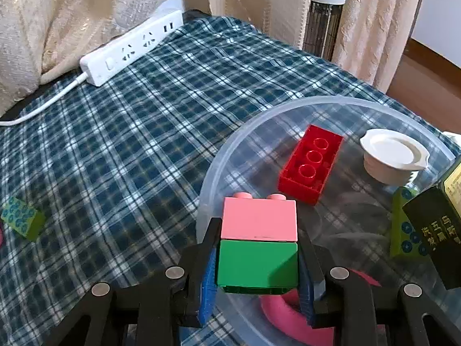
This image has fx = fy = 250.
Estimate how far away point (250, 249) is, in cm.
9.5
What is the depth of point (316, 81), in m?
0.284
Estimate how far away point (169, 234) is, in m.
0.171
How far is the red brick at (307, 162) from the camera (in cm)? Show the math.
True size: about 3.3 cm
Edges: (290, 155), (330, 172)
Apparent size = sqrt((330 - 290)^2 + (172 - 155)^2) = 43 px
Distance = focal length * true size / apparent size = 250 * 3.3 / 43 = 19.2 cm
